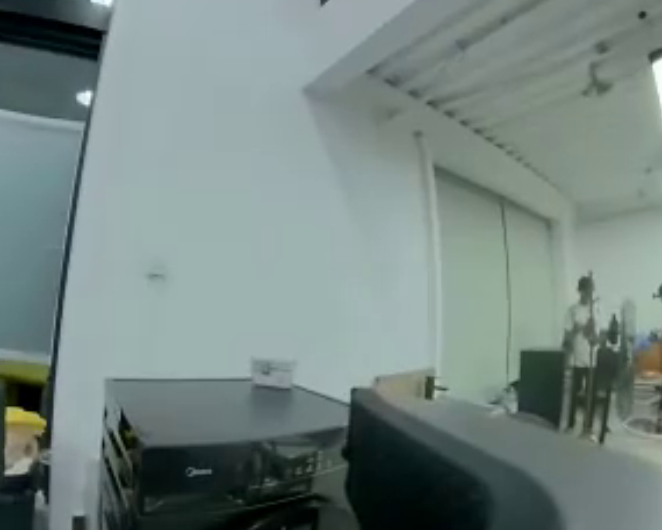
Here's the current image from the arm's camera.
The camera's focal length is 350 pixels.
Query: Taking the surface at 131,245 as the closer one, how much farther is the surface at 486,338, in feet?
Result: 6.9 ft
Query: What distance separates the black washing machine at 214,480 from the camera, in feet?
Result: 1.9 ft
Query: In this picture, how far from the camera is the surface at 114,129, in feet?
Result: 4.1 ft
